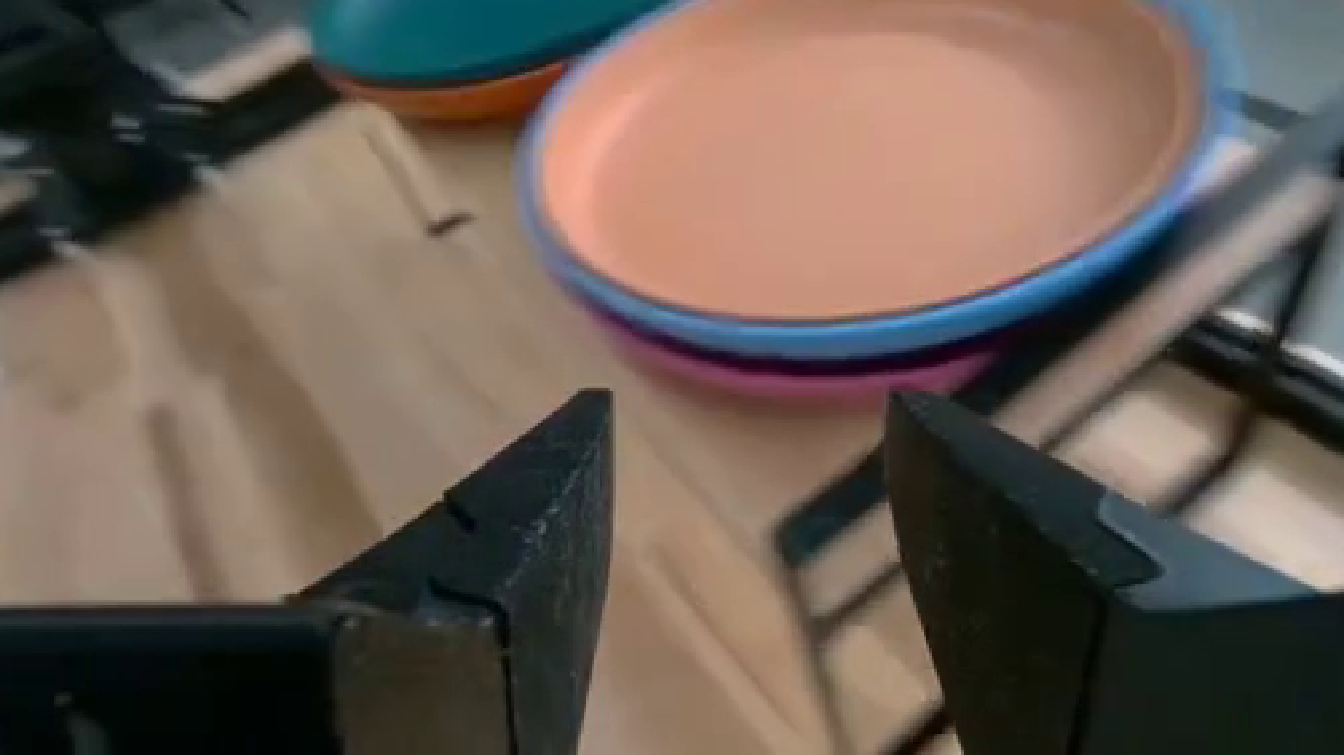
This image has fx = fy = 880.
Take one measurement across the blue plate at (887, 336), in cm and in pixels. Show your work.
Actual size ≈ 19.1 cm
Opposite edges: (528, 229), (1232, 64)
Size in the image = √((1232 − 528)² + (229 − 64)²) = 723 px
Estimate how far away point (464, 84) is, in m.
0.321
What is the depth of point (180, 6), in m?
3.075
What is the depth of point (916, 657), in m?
0.321
